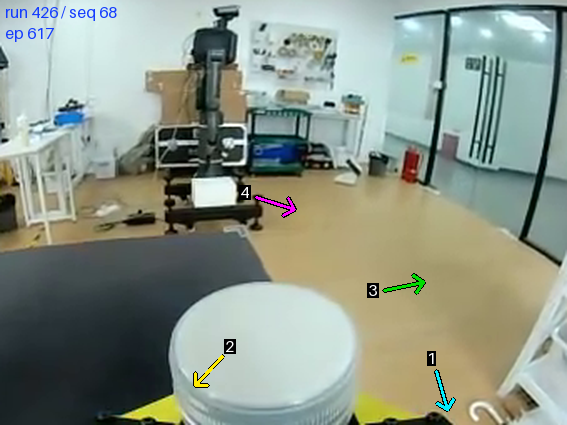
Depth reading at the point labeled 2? 0.06 meters
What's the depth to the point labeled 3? 1.98 meters
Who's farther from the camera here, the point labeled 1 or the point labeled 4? The point labeled 4
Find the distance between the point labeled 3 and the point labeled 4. 1.29 meters
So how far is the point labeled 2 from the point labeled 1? 1.41 meters
